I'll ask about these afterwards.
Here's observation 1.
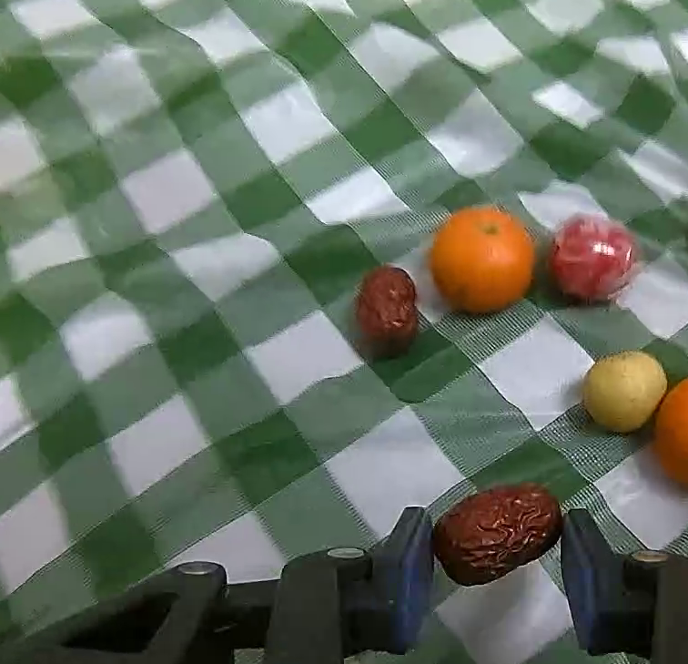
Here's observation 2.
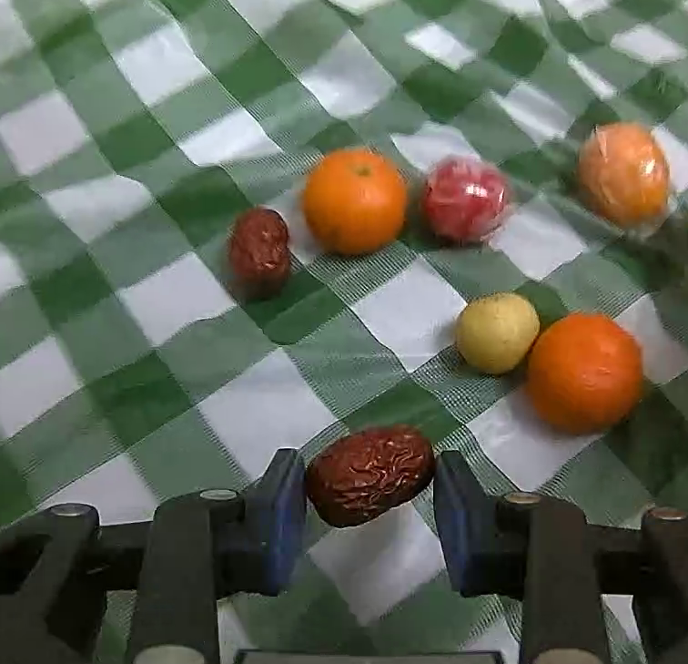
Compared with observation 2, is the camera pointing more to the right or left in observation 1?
left

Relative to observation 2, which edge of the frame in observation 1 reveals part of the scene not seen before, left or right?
left

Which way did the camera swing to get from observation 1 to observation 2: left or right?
right

